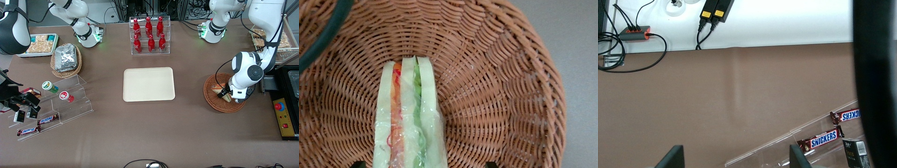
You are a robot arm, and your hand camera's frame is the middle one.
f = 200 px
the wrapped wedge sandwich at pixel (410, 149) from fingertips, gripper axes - left 12 millimetres, up 16 millimetres and back 7 millimetres
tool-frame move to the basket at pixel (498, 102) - right 72 millimetres, up 41 millimetres and forward 57 millimetres
